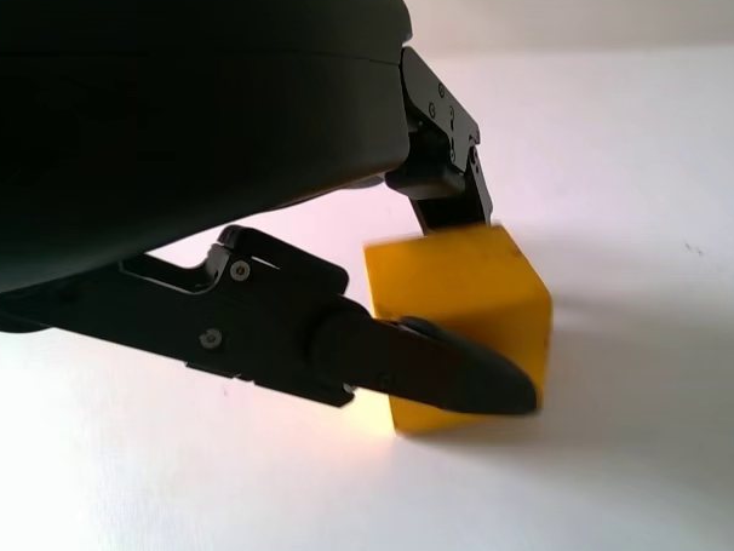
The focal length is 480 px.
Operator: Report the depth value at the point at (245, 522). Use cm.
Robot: 15.4 cm
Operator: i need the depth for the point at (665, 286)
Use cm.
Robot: 21.3 cm
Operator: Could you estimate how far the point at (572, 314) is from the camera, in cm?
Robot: 20.8 cm
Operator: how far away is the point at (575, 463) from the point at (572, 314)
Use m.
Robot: 0.072 m
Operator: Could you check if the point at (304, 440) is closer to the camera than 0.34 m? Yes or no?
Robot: yes
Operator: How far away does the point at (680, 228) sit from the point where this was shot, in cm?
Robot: 24.2 cm
